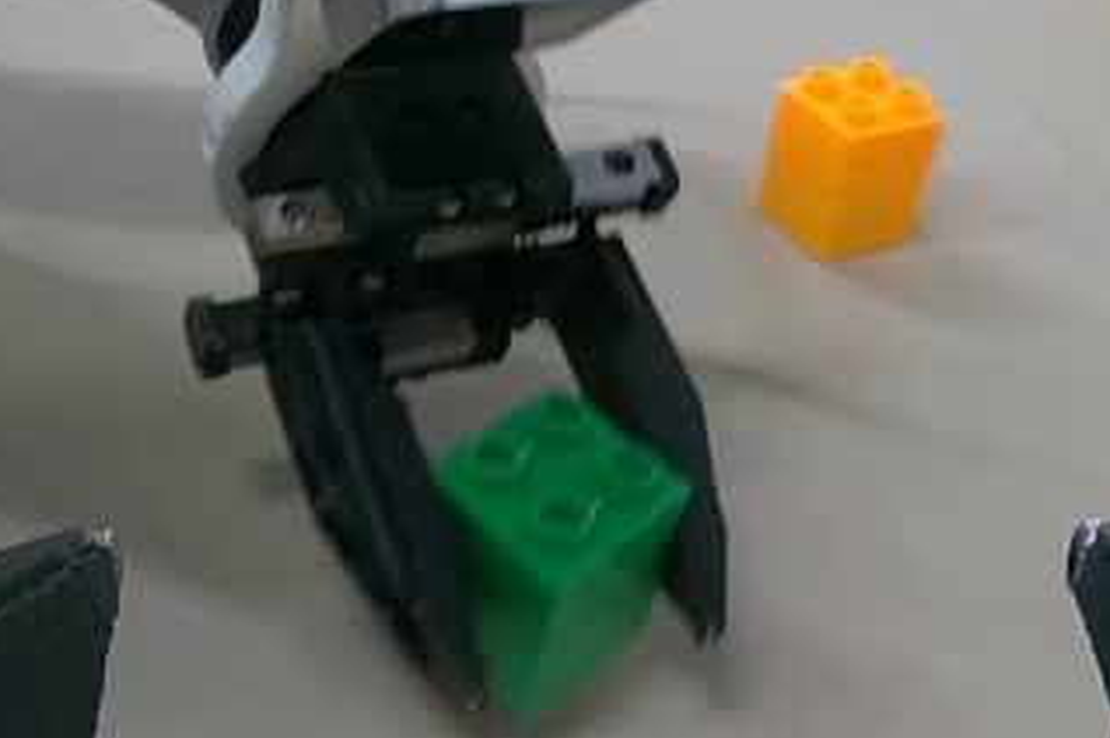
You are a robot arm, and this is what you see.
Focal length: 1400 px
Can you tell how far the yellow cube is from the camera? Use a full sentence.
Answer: The distance from the camera to the yellow cube comes out to 34.9 cm.
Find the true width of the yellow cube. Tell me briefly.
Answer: The yellow cube has a width of 4.1 cm.
